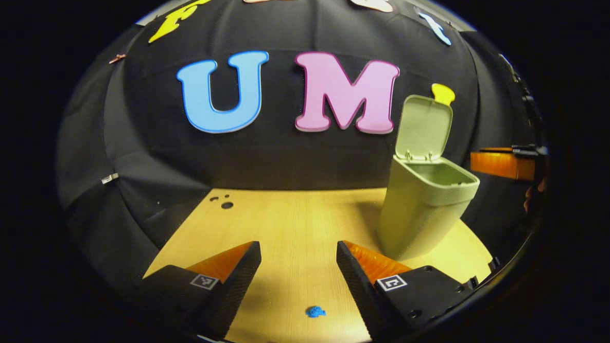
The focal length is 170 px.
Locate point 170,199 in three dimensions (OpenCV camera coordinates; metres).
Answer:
(-0.639, 0.158, 0.583)

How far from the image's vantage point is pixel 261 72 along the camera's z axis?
392 mm

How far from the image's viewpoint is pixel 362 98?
464 millimetres

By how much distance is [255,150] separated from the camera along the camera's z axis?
0.555 meters

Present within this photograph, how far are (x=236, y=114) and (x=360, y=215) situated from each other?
57.2 centimetres

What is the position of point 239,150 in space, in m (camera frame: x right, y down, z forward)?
(-0.231, -0.085, 0.547)

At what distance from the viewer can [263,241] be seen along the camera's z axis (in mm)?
433

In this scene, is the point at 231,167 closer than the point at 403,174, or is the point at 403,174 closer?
the point at 403,174

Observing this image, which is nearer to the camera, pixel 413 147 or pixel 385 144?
pixel 413 147

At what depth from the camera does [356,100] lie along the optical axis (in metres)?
0.466

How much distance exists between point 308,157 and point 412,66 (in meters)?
0.562

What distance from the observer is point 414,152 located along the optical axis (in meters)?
0.390

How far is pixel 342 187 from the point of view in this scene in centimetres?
67.6

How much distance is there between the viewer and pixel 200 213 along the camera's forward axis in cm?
52.1

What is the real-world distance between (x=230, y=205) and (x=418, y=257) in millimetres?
695

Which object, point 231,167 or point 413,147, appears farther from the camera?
point 231,167

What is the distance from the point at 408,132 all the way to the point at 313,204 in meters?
0.440

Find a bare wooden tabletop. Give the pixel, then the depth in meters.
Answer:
(285,222), 0.519 meters
